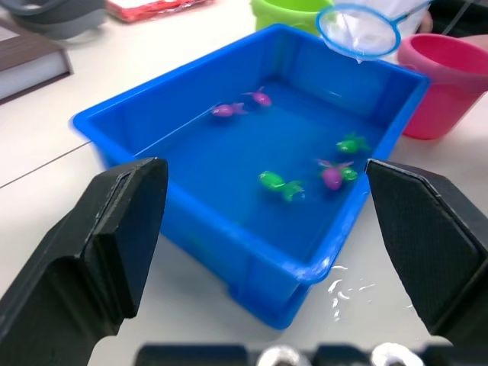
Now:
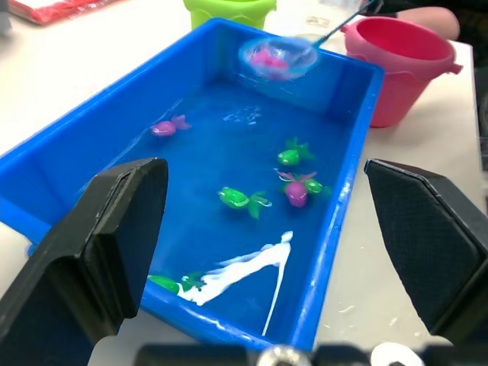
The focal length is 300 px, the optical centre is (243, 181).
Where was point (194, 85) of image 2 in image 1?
[252, 80]
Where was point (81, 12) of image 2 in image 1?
[161, 15]
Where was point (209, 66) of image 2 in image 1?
[267, 65]
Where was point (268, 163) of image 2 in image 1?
[311, 153]
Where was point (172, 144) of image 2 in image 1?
[227, 126]
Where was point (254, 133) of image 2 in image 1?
[300, 127]
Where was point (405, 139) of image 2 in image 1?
[448, 152]
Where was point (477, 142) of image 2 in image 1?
out of view
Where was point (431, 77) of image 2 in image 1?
[481, 91]
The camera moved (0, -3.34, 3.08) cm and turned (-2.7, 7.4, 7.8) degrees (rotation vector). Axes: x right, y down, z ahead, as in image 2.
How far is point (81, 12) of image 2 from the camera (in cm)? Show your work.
Same point in image 1: (161, 15)
Lens distortion: small
Without the rotation = (161, 15) rotated by (2.7, -7.4, -7.8) degrees = (90, 3)
Disparity in x = 90 - 81 = 9 px, too small to triangulate
Depth by eye ≈ 48.1 cm
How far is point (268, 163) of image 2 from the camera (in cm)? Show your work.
Same point in image 1: (311, 153)
Lens distortion: small
Without the rotation = (311, 153) rotated by (2.7, -7.4, -7.8) degrees = (266, 133)
Disparity in y = 133 - 163 = -30 px
Pixels from centre = 133 - 181 = -48 px
Depth = (focal length · move down - pixels from centre · move ahead) / disparity = (300 · (-3.34) - (-48) · 3.08) / (-30) = (-1002 - (-147.84)) / (-30) = -854.16 / (-30) = 28.5 cm
